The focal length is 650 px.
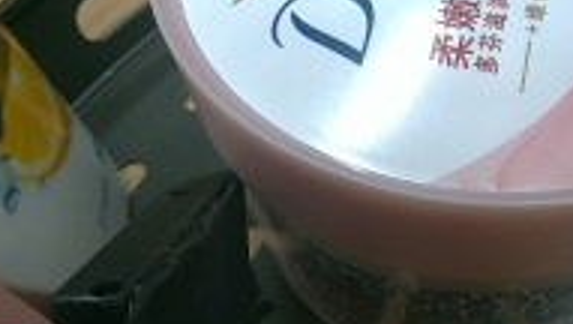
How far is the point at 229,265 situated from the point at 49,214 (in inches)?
2.51

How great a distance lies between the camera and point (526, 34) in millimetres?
70

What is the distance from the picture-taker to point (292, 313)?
0.499 ft

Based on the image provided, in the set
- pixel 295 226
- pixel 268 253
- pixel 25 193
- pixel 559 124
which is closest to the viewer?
pixel 559 124

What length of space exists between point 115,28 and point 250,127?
14.2 centimetres

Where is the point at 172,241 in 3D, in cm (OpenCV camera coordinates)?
(-1.3, 0.9, 7.8)

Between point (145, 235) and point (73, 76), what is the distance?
4.92 inches

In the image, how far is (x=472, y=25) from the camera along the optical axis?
0.07 metres

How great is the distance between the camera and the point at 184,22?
0.259 ft

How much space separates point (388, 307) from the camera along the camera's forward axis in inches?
3.63

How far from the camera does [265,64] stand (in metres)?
0.07

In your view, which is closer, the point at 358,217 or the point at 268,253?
the point at 358,217

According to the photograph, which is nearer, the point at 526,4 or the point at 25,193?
the point at 526,4

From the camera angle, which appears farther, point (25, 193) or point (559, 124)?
point (25, 193)

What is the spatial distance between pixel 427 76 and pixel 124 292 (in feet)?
0.12

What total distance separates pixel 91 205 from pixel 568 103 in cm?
11.4

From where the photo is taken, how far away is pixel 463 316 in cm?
8.7

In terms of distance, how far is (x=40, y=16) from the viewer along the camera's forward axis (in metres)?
0.18

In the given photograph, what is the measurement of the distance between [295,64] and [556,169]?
0.03m

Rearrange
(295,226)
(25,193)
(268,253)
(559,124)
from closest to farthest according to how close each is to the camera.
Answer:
(559,124) → (295,226) → (25,193) → (268,253)

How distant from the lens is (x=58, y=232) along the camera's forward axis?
0.14 meters

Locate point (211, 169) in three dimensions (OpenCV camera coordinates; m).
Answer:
(-0.019, 0.002, 0.180)

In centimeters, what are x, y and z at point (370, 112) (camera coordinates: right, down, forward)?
(0.9, -0.5, 6.9)
